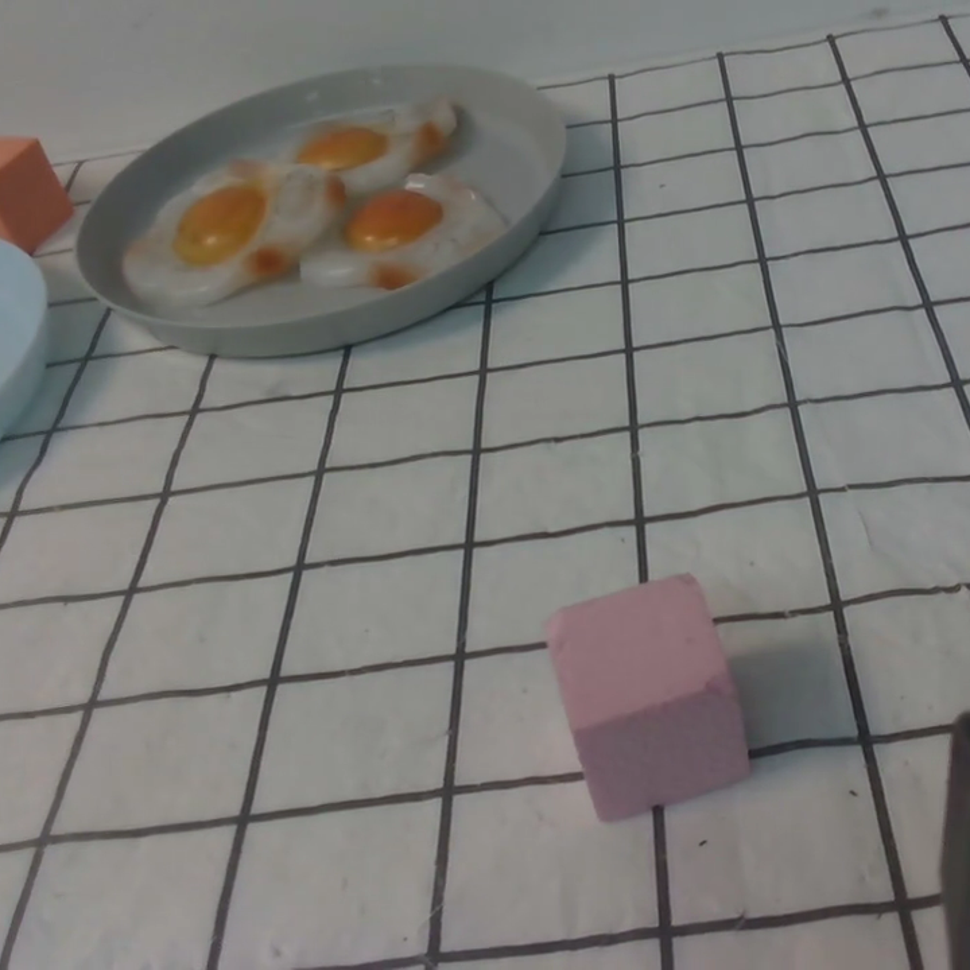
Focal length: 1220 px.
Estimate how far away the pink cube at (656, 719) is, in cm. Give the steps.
Actual size ~ 4.7 cm
Edges: (619, 593), (680, 800)
Apparent size = sqrt((680 - 619)**2 + (800 - 593)**2) = 216 px
Distance = focal length * actual size / apparent size = 1220 * 4.7 / 216 = 26.5 cm
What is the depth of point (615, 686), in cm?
25.1
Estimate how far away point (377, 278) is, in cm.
43.5
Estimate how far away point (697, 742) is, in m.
0.257
